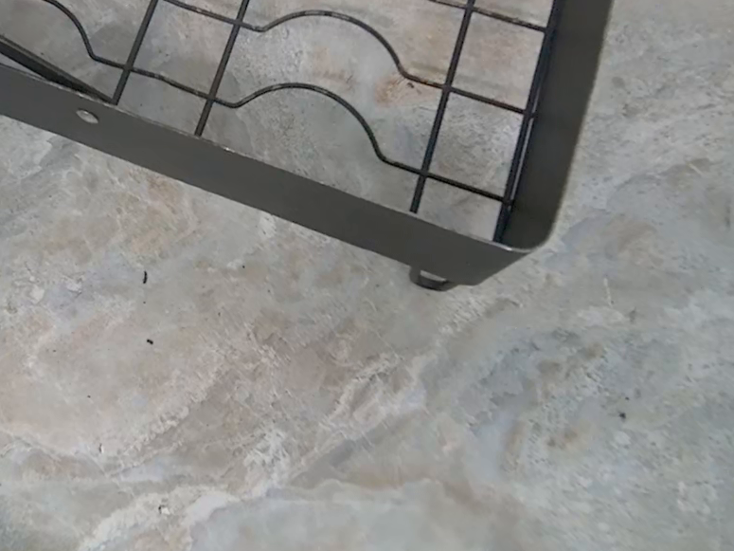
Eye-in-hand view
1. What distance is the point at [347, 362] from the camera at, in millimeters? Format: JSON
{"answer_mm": 265}
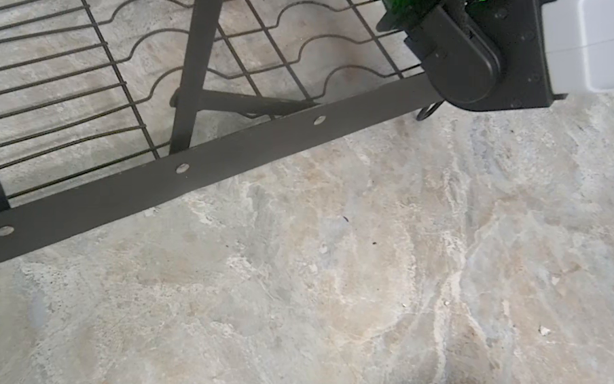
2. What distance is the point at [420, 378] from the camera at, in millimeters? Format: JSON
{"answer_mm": 311}
